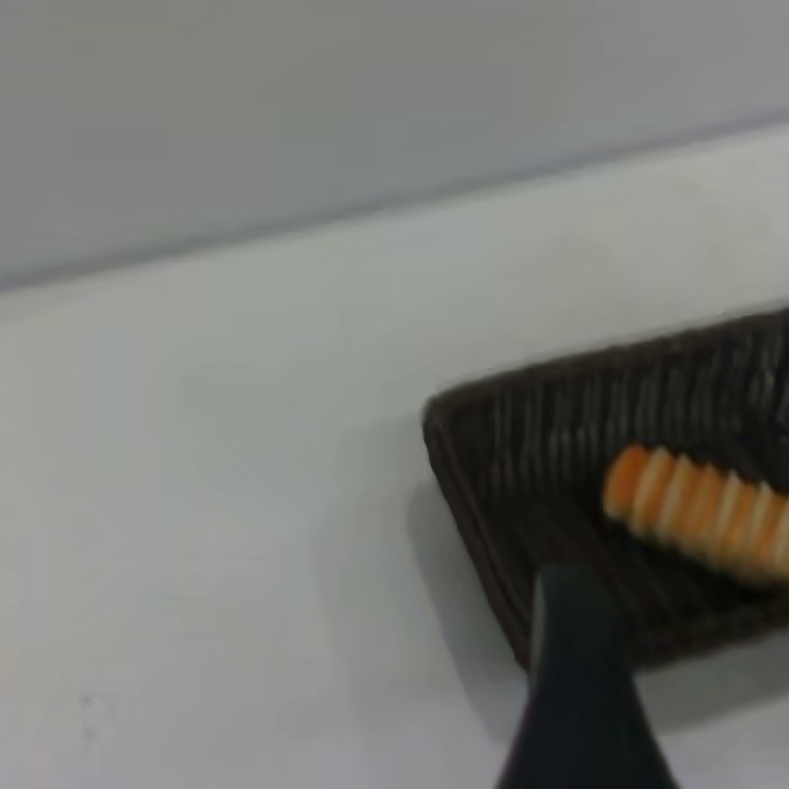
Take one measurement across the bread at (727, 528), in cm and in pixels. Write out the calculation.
True span: about 5.9 cm
Edge pixels: (712, 568), (746, 480)
Apparent span = sqrt((746 - 712)^2 + (568 - 480)^2) = 94 px
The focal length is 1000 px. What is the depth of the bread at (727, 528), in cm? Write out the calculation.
Distance from the camera = focal length * true span / apparent span = 1000 * 5.9 / 94 = 62.8 cm
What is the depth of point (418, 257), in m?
0.846
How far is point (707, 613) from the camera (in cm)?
61.3
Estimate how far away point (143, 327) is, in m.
0.794
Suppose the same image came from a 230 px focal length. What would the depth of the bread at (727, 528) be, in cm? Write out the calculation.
Distance from the camera = focal length * true span / apparent span = 230 * 5.9 / 94 = 14.4 cm
